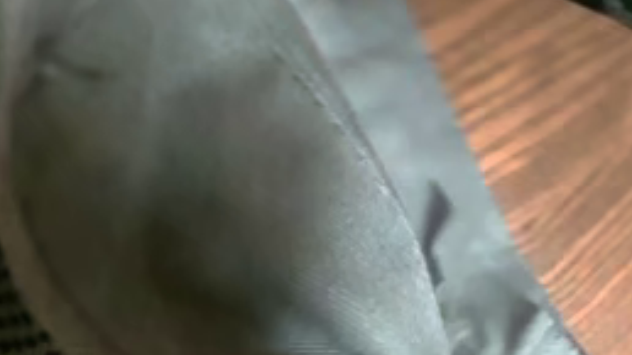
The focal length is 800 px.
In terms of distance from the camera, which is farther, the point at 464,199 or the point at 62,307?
the point at 464,199

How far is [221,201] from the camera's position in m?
0.179

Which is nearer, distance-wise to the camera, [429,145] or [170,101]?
[170,101]

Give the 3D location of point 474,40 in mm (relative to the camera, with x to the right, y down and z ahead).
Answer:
(52, -45, 256)

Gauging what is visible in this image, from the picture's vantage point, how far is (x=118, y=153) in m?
0.190

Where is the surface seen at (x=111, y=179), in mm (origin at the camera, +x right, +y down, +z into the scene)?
(-46, 0, 189)

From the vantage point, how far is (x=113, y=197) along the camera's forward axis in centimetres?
18.8

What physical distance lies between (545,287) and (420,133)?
72 mm

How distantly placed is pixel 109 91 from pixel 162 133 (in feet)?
0.055

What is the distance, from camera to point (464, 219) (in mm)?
258

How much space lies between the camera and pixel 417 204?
9.92 inches

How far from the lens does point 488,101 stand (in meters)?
0.259

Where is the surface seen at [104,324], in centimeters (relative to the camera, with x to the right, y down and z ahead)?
(-4.6, 3.2, 18.2)

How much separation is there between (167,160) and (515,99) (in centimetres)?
12.7

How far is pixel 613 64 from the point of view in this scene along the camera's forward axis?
0.274 metres

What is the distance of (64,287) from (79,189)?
2.2 cm

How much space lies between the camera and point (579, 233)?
0.273 meters

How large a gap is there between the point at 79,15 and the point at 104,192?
0.148ft

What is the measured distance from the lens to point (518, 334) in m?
0.266

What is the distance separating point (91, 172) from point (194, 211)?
27mm
